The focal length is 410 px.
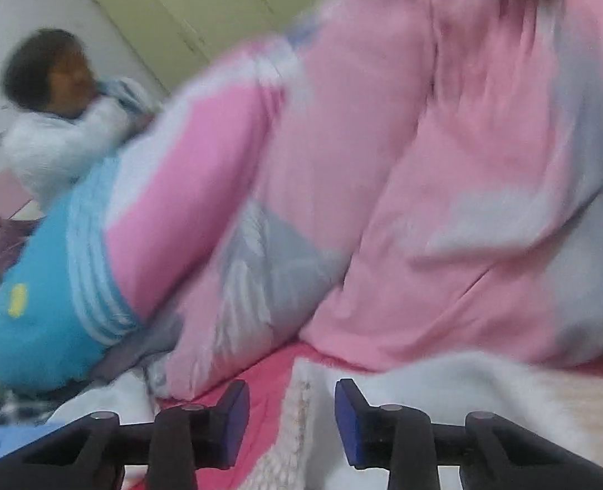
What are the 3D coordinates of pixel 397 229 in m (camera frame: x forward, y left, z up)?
(0.355, -0.082, 0.014)

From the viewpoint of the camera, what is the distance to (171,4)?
5.660 ft

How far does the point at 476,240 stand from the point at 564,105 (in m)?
0.124

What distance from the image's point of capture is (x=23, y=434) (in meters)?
0.478

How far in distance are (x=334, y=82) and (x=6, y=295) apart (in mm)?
623

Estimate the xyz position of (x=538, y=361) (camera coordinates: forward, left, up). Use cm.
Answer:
(25.7, -17.0, -7.8)

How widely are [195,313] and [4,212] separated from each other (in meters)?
1.075

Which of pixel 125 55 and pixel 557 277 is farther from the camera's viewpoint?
pixel 125 55

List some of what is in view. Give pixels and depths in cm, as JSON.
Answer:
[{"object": "pink-and-grey quilt", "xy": [491, 175], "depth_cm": 29.3}]

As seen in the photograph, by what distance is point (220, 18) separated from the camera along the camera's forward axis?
171.9 centimetres

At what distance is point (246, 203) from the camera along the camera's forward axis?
1.584ft

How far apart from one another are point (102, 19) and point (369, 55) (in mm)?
1993

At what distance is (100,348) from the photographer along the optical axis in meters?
0.568

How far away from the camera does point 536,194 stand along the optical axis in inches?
10.31

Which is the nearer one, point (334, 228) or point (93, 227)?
point (334, 228)

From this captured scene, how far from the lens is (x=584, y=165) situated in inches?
9.05

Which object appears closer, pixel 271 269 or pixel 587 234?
pixel 587 234

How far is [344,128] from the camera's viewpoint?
43.4 centimetres
